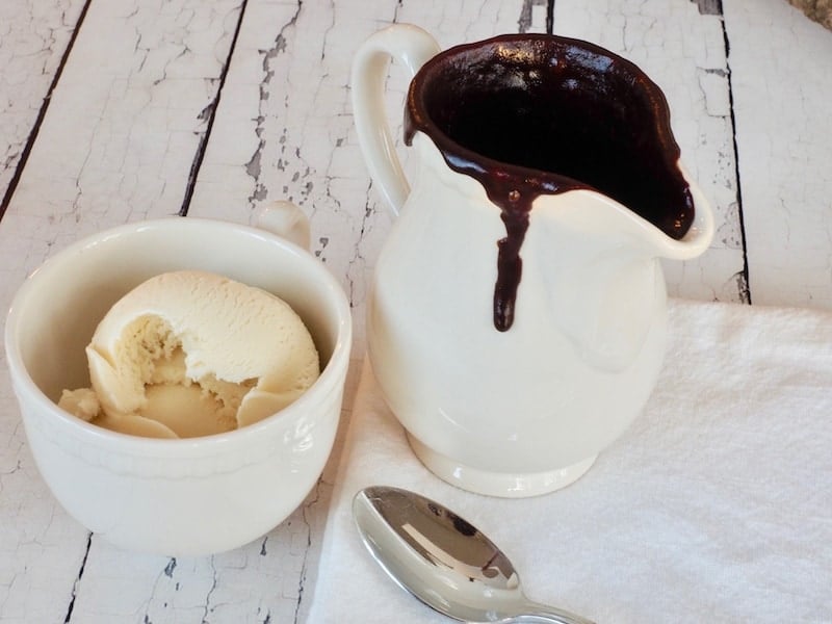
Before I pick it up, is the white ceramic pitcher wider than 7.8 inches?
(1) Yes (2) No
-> (2)
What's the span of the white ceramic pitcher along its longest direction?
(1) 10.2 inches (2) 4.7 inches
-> (2)
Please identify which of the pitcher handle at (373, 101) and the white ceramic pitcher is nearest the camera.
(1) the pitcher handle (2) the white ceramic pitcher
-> (2)
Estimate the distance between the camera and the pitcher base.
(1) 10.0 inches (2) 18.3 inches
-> (2)
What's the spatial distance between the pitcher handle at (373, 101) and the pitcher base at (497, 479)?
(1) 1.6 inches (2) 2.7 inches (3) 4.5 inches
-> (3)
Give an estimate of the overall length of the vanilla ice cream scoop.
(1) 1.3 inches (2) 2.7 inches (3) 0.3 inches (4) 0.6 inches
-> (2)
